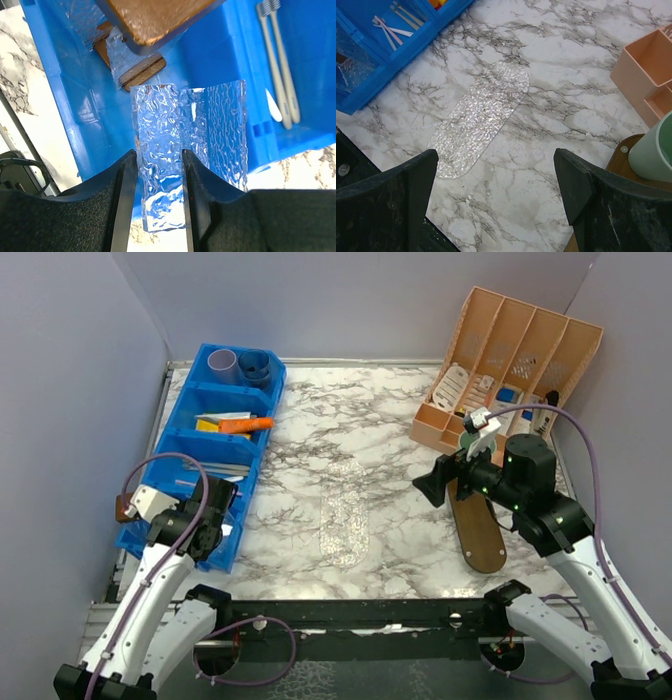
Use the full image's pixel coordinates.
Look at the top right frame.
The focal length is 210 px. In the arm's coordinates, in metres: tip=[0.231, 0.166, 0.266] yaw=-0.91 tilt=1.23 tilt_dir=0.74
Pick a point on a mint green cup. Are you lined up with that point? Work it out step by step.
Mint green cup: pixel (653, 152)
Spot straight below the gripper: (529, 180)
Offset right in the image ≈ 0.152 m
Offset up in the image ≈ 0.015 m
Image right, in the arm's axes = (cos(yaw), sin(yaw)) = (cos(-0.91), sin(-0.91)) = (0.614, -0.790)
Image up, in the arm's axes = (-sin(yaw), cos(yaw)) = (0.790, 0.614)
Move = offset right × image right + offset up × image up = 0.152 × (0.614, -0.790) + 0.015 × (0.790, 0.614) = (0.105, -0.111) m
Goal = tip + move = (0.231, 0.166) + (0.105, -0.111) = (0.336, 0.055) m
Length of the move = √(0.105² + (-0.111)²) = 0.153 m
Lined up (within 0.02 m)? 0.153 ≥ 0.02, so no
